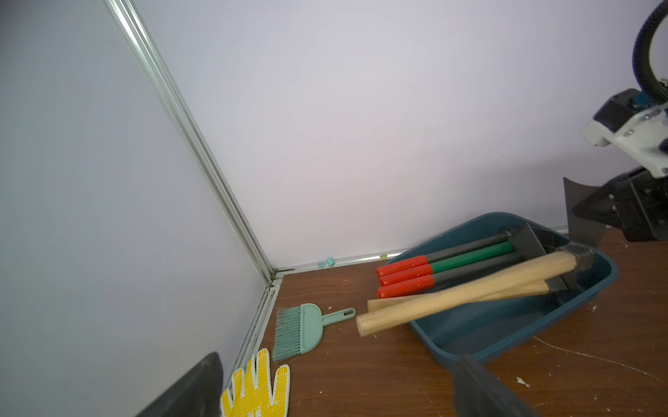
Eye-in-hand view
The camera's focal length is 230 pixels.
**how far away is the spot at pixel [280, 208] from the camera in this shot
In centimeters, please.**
approximately 62.9 cm

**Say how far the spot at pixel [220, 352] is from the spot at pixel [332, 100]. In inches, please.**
approximately 21.8 in

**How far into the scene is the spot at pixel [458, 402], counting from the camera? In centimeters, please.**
approximately 8.6 cm

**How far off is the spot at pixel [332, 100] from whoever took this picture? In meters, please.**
approximately 0.480 m

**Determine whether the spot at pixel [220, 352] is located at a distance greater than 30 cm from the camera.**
yes

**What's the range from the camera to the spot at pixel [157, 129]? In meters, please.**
approximately 0.451 m

